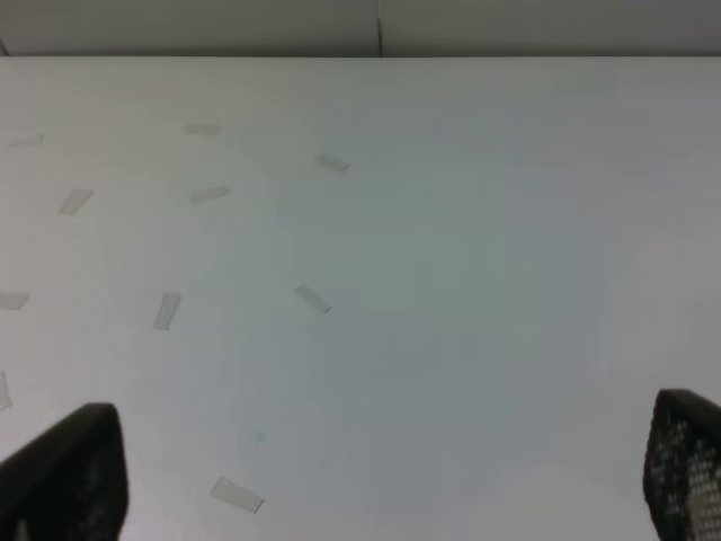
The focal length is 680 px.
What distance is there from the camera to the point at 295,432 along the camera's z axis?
1.320 feet

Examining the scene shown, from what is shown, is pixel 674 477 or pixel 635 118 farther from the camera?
pixel 635 118

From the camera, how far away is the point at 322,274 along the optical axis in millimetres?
478

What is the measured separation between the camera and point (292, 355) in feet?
1.432

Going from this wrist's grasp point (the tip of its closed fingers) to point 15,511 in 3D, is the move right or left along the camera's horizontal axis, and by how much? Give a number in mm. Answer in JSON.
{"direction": "left", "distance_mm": 49}

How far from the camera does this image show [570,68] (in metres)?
0.616

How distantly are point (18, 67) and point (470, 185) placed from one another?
458mm

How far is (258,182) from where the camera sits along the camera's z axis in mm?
541

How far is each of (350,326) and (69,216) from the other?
0.242 metres

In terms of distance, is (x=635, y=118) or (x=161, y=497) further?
(x=635, y=118)

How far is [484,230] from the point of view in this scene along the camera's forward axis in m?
0.496

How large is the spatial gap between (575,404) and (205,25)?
1.564ft

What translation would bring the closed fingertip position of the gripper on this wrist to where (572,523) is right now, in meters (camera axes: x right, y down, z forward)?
(0.107, 0.101, 0.241)

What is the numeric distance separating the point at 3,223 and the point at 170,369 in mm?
200

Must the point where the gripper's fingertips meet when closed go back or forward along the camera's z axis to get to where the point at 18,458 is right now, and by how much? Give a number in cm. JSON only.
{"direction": "back", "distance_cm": 2.6}

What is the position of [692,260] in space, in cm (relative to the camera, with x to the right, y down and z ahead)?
(22.2, -0.7, 46.7)

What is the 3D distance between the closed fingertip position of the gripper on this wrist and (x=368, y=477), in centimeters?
27.5

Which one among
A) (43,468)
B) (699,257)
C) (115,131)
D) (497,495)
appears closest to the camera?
(43,468)

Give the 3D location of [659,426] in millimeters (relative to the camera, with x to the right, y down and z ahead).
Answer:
(51, 27, 119)

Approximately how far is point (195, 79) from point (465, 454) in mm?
433

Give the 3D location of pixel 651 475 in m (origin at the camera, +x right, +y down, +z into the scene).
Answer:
(0.051, 0.036, 0.122)

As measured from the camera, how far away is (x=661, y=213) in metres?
0.496

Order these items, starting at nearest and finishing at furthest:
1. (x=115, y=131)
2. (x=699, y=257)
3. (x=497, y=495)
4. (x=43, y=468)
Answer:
(x=43, y=468), (x=497, y=495), (x=699, y=257), (x=115, y=131)

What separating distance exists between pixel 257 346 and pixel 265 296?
0.132 ft

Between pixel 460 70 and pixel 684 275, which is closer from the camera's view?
pixel 684 275

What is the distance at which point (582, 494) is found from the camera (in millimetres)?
370

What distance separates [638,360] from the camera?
1.378ft
